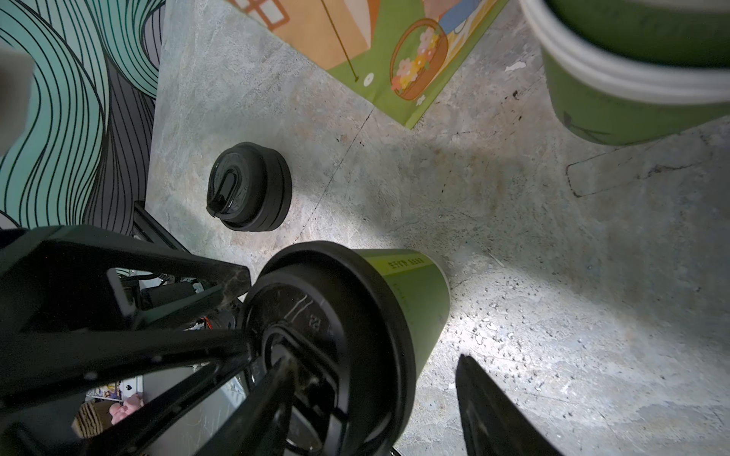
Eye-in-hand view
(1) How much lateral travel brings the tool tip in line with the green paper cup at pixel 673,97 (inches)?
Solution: right by 2.6 inches
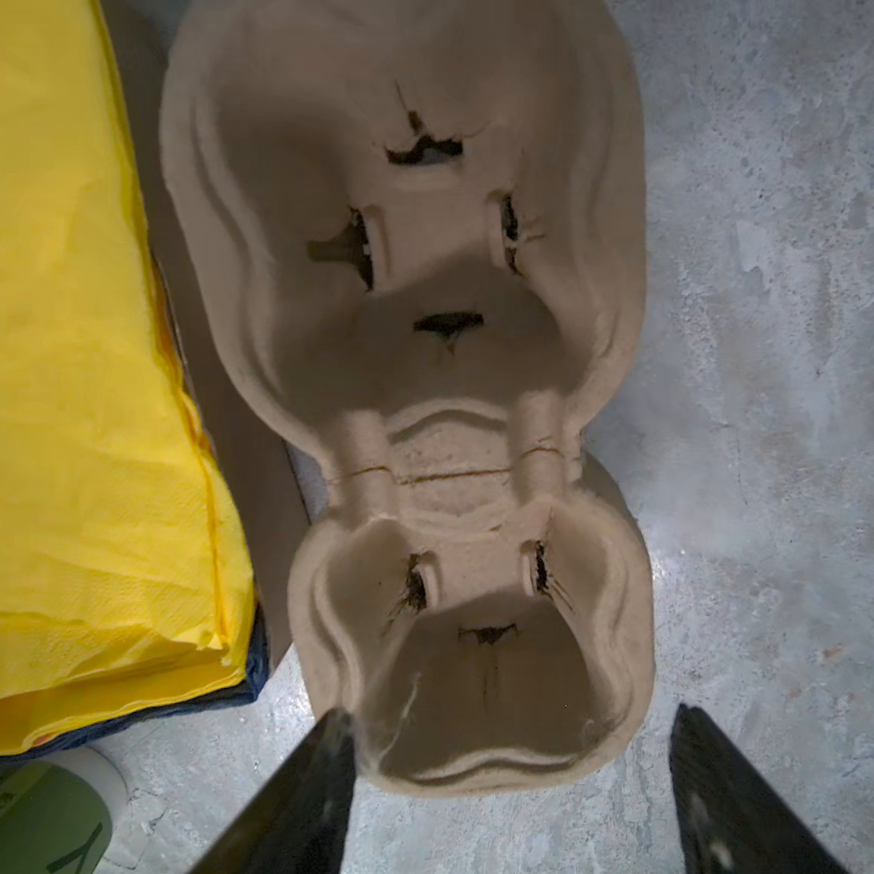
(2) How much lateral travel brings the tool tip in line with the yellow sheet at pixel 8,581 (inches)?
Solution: left by 6.8 inches
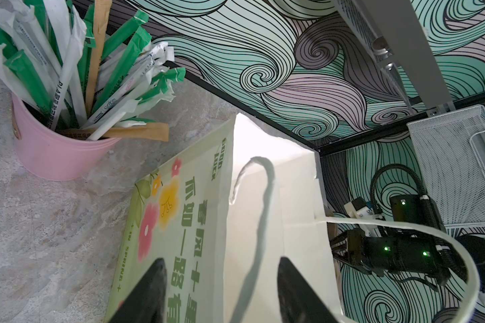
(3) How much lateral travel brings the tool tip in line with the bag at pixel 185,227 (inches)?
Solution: left by 1.3 inches
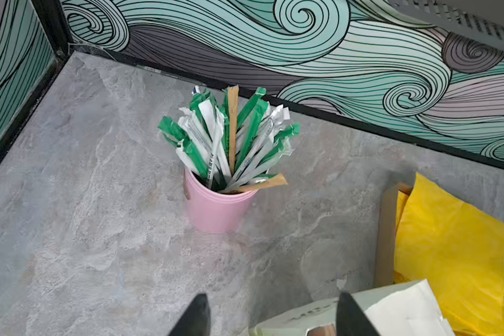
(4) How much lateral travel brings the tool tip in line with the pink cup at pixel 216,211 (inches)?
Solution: left by 3.0 inches
